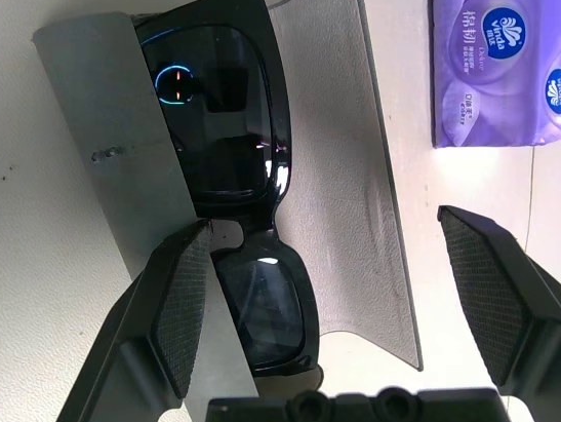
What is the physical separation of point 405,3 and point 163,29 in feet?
0.524

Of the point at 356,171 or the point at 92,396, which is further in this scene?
the point at 356,171

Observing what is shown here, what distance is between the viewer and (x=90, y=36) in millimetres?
108

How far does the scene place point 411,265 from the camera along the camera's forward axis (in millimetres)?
245

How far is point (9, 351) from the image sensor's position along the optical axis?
0.126m

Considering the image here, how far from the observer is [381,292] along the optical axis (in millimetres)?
160

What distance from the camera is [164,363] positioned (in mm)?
84

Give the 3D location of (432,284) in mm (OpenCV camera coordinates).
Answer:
(100, 48, 261)

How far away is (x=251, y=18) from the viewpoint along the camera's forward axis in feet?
0.393

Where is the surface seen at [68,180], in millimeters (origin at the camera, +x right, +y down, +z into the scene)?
(-68, -10, 131)

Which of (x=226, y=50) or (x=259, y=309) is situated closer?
(x=226, y=50)

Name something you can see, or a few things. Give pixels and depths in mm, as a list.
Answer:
- black sunglasses (222, 136): 127 mm

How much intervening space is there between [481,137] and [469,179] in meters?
0.063

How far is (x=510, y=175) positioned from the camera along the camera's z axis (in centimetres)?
31.3

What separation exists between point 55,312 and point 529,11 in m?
0.243

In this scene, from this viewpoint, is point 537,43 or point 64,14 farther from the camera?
point 537,43

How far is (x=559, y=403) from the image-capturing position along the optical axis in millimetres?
73

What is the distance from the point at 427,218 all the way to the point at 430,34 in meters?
0.111
